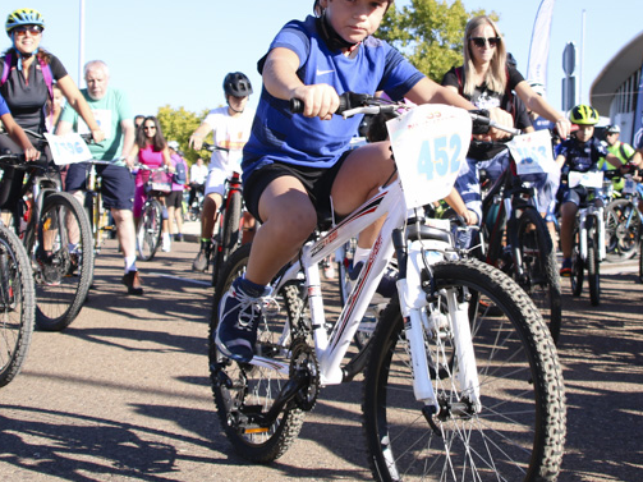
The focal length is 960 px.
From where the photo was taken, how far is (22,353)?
5072mm

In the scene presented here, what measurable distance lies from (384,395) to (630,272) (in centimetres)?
964

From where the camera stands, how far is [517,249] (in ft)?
22.6

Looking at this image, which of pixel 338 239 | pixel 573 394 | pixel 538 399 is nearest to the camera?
pixel 538 399

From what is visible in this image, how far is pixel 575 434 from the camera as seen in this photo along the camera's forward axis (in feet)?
13.8

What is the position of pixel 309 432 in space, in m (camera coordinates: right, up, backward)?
(-0.05, -0.85, -4.33)

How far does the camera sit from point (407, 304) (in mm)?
2848

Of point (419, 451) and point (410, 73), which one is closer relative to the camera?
point (419, 451)

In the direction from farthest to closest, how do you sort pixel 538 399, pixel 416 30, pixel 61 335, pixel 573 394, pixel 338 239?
pixel 416 30, pixel 61 335, pixel 573 394, pixel 338 239, pixel 538 399

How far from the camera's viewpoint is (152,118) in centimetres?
1569

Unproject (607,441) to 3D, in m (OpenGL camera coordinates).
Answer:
(1.22, -0.86, -4.09)

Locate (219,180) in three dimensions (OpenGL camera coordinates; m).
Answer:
(-1.02, 0.61, -9.67)

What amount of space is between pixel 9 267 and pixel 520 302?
3.37 metres

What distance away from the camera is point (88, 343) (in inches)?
262

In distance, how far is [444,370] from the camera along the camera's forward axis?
283 centimetres

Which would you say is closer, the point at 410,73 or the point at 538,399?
the point at 538,399

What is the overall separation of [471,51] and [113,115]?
379cm

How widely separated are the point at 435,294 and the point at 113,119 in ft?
22.3

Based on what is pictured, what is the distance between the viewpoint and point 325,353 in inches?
132

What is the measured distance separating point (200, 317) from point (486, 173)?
8.62 feet

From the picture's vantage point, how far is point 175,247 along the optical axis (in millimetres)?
17253

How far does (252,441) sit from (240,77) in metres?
6.88

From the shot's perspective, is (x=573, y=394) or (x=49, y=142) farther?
(x=49, y=142)
